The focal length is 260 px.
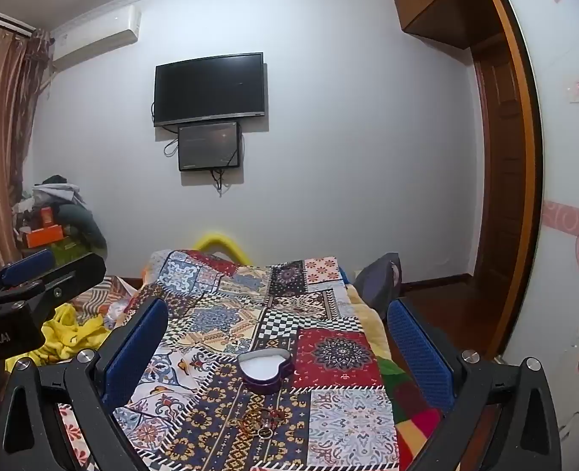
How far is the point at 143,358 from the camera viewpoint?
87 millimetres

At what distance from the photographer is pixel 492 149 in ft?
4.848

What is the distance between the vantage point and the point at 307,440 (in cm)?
27.3

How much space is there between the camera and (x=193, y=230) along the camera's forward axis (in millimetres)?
1652

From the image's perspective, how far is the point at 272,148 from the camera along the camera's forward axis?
61.68 inches

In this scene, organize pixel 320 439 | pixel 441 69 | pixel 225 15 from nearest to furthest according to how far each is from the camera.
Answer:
1. pixel 320 439
2. pixel 225 15
3. pixel 441 69

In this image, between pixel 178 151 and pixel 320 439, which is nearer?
pixel 320 439

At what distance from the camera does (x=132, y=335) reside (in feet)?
0.275

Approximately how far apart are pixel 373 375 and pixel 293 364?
0.145m

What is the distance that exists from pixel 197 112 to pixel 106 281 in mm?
1099

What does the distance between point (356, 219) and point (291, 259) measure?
0.511m

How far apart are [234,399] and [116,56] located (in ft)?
7.188

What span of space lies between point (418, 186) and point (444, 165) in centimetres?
28.8

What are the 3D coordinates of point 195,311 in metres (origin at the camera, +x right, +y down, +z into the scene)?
(-0.269, 0.222, 0.703)

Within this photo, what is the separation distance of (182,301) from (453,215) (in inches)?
76.91

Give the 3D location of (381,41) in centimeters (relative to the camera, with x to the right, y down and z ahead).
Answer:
(68.3, -137.5, 142.1)

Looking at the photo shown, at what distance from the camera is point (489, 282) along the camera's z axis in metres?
1.592

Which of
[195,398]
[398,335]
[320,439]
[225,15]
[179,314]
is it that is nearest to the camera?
[398,335]

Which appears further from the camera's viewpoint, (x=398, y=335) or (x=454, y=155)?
(x=454, y=155)

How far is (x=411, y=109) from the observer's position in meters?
1.558

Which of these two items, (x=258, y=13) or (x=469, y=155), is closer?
(x=258, y=13)

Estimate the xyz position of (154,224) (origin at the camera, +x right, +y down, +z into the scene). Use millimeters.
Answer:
(-919, -67, 1621)

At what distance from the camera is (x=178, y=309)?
717mm
